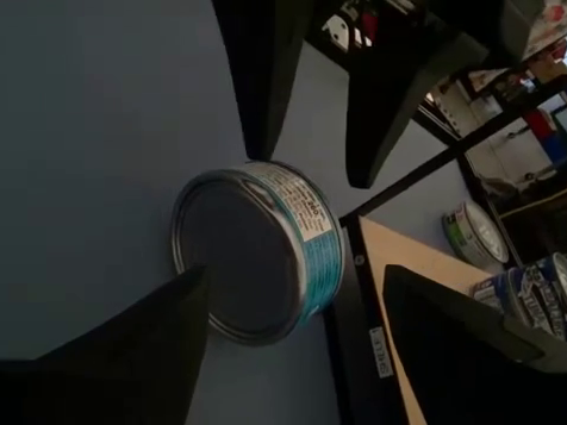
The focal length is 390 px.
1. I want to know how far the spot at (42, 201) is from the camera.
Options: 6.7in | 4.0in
6.7in
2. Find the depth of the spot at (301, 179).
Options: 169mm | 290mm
169mm
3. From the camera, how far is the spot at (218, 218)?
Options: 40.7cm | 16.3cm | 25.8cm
16.3cm
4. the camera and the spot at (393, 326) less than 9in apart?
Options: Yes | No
Yes
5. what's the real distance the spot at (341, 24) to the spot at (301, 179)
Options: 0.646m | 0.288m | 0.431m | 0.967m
0.431m
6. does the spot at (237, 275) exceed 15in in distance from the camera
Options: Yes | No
No
